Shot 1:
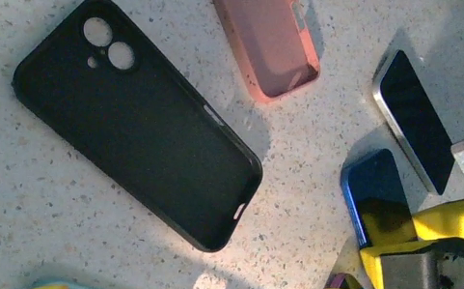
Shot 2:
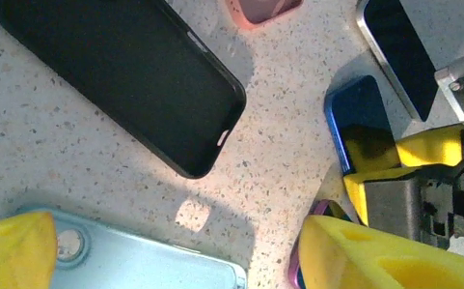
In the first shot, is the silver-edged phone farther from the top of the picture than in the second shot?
yes

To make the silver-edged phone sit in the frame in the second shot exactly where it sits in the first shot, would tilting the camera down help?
no

